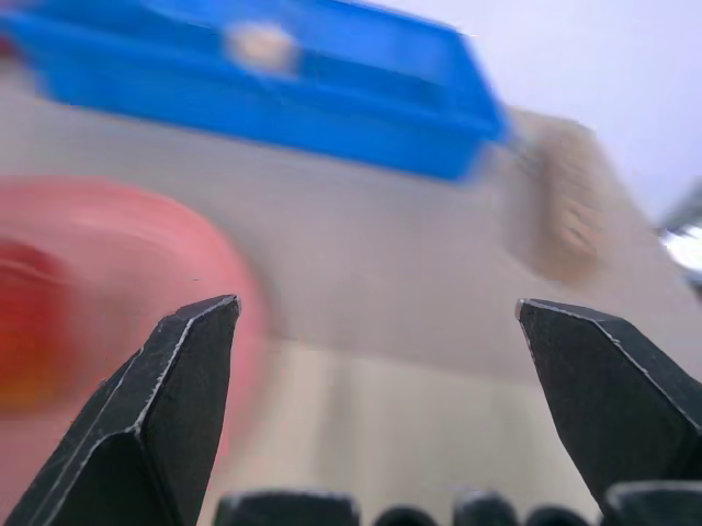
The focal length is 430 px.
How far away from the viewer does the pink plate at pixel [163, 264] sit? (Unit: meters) 0.223 m
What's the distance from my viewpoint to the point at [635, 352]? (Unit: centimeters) 6.8 cm
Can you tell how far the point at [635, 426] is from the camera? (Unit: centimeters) 6.6 cm
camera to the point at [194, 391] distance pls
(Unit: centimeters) 7.2 cm
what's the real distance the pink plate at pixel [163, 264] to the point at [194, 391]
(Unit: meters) 0.167 m
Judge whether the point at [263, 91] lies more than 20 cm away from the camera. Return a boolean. true
